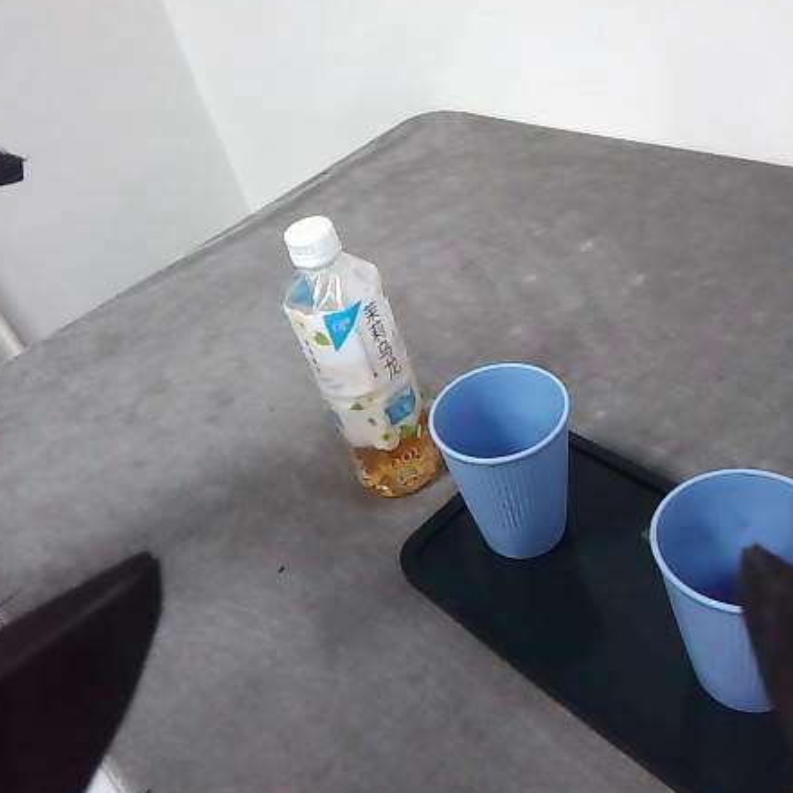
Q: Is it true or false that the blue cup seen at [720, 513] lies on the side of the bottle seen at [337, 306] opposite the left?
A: true
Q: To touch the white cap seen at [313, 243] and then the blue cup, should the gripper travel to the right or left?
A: right
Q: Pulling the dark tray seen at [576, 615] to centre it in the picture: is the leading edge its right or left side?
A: left
